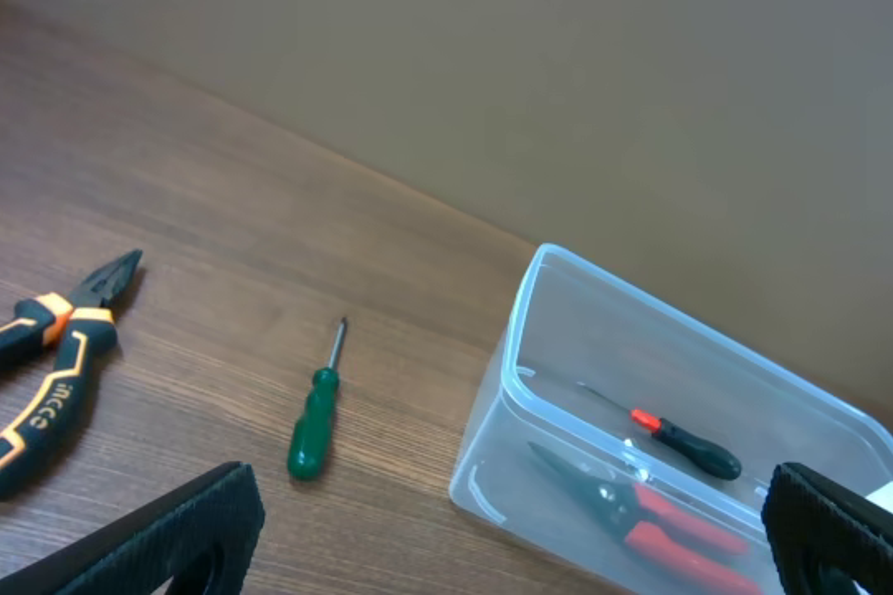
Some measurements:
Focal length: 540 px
- the screwdriver at <311, 435> z-depth (cm): 27
- hand lateral shift for the screwdriver at <311, 435> (cm; count right as positive): -10
- sideways move to the container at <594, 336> (cm; use signs: + is right): 6
- the pliers at <70, 321> lateral side vs the fingertips: left
- tool tip to the pliers at <70, 321> along axis (cm): 15
